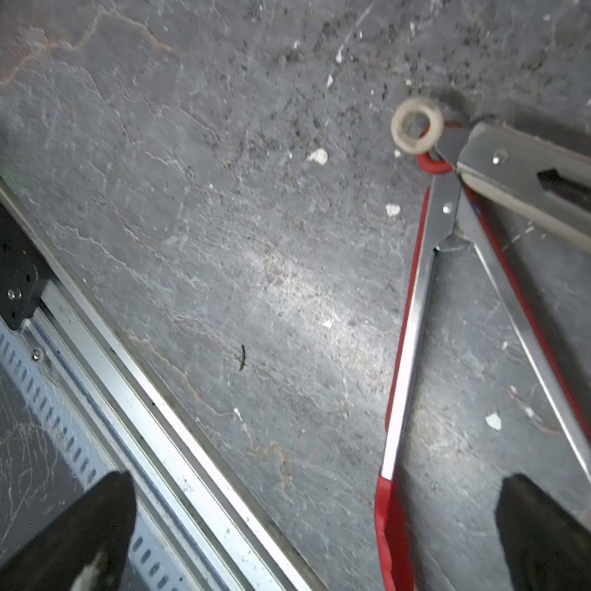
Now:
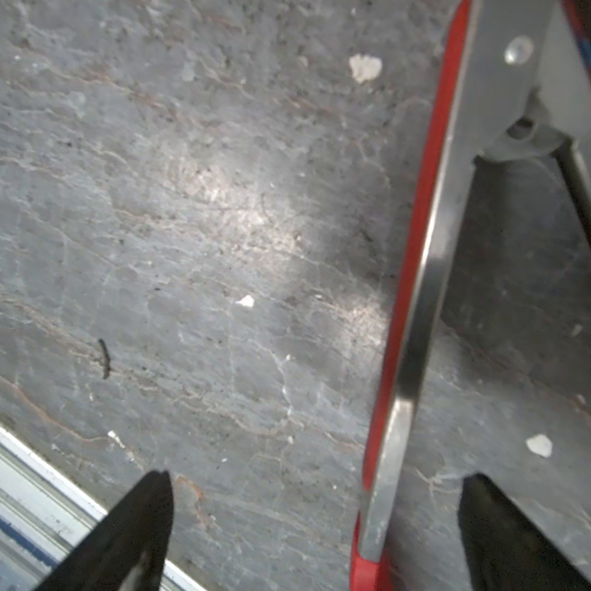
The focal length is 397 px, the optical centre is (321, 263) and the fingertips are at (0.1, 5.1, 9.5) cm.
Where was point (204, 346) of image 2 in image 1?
[300, 350]
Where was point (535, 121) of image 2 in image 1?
[457, 235]
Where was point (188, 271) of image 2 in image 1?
[298, 305]
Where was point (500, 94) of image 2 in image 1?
[442, 223]
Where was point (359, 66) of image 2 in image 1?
[390, 209]
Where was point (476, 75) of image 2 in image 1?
[432, 215]
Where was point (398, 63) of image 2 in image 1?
[407, 208]
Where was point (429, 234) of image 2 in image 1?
[415, 282]
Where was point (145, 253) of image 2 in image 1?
[277, 294]
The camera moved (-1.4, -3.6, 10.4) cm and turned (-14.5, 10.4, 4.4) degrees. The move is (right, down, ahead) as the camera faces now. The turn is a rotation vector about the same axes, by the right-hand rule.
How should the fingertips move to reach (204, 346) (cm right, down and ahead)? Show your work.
Match in image 1: (300, 350)
Lens distortion: small
With the camera's turn undone = (300, 350) rotated by (14.5, -10.4, -4.4) degrees = (230, 253)
Shift in y = 253 - 346 = -93 px
Pixels from centre = 253 - 263 = -10 px
Depth = (focal length * move down - pixels from centre * move ahead) / shift = (397 * (-3.6) - (-10) * 10.4) / (-93) = (-1429.2 - (-104)) / (-93) = -1325.2 / (-93) = 14.2 cm
Right of the camera ~ -4.2 cm
Down from the camera ~ 2.8 cm
Offset = (right, down, depth) - fingertips = (-4.2, 2.8, 14.2) - (0.1, 5.1, 9.5) = (-4.3, -2.3, 4.7) cm
Would closing now pinch that exact spot? no
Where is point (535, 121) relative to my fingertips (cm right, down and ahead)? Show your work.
Match in image 1: (457, 235)
Lens distortion: small
With the camera's turn undone = (457, 235) rotated by (14.5, -10.4, -4.4) degrees = (379, 125)
Shift in x = 379 - 535 = -156 px
Pixels from centre = 379 - 321 = 58 px
Depth = (focal length * move right - pixels from centre * move ahead) / shift = (397 * (-1.4) - 58 * 10.4) / (-156) = (-555.8 - 603.2) / (-156) = -1159 / (-156) = 7.4 cm
Right of the camera ~ 4.0 cm
Down from the camera ~ -2.5 cm
Offset = (right, down, depth) - fingertips = (4.0, -2.5, 7.4) - (0.1, 5.1, 9.5) = (3.9, -7.6, -2.1) cm
Would closing now pinch that exact spot? no
